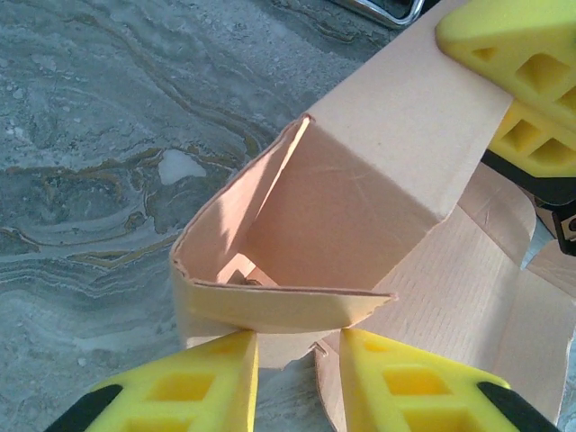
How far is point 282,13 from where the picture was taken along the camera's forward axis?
24.1 centimetres

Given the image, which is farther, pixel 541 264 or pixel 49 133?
pixel 541 264

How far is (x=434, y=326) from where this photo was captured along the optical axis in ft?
0.647

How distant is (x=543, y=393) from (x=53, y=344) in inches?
10.28

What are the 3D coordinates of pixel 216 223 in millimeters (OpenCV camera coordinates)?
(-16, 1, 73)

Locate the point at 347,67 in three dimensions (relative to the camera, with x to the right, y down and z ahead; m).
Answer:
(0.039, -0.106, 0.248)

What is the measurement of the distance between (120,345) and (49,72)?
12.6 centimetres

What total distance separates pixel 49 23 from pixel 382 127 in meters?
0.176

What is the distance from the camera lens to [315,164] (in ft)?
0.267

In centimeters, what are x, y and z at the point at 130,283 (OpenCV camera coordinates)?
(-6.5, 2.7, 14.2)

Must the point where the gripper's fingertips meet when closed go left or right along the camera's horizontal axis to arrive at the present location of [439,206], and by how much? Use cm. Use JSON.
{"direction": "right", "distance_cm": 3.0}

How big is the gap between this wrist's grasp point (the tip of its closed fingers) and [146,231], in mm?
91

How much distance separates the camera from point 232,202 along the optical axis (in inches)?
2.92

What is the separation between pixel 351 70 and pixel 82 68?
16.7cm

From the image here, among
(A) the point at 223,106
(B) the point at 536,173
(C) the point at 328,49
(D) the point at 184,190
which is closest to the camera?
(B) the point at 536,173

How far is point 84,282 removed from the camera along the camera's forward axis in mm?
135

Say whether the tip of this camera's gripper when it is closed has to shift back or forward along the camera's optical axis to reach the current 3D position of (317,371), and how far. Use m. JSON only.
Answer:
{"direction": "forward", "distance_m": 0.066}

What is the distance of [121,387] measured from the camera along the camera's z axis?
0.063 m

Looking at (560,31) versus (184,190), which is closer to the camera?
(560,31)

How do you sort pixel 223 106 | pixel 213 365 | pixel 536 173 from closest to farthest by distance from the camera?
pixel 213 365 < pixel 536 173 < pixel 223 106

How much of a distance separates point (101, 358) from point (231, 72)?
0.159m

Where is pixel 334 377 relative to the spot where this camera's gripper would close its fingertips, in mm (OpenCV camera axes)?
(18, 38, 67)

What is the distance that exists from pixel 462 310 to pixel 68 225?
21.0 centimetres

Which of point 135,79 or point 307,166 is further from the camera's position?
point 135,79

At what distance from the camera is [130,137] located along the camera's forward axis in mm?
164

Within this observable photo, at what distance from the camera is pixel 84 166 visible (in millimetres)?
150

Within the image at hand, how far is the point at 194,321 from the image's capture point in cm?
7.5
